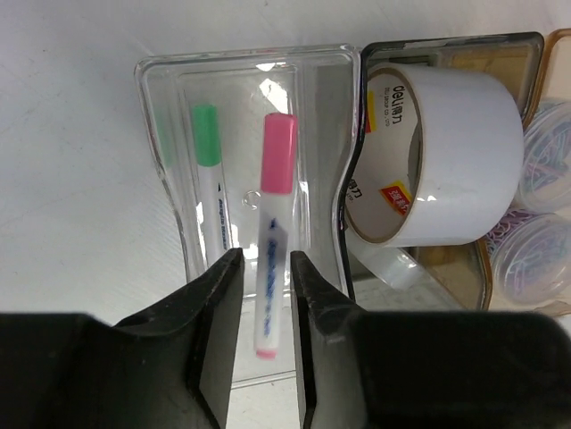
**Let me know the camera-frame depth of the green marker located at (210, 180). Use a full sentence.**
The estimated depth of the green marker located at (210, 180) from the camera is 7.9 inches.

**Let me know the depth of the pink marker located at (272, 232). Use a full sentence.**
The estimated depth of the pink marker located at (272, 232) from the camera is 5.8 inches.

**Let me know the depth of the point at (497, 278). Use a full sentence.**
The estimated depth of the point at (497, 278) from the camera is 8.0 inches.

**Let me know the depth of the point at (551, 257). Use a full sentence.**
The estimated depth of the point at (551, 257) from the camera is 8.1 inches.

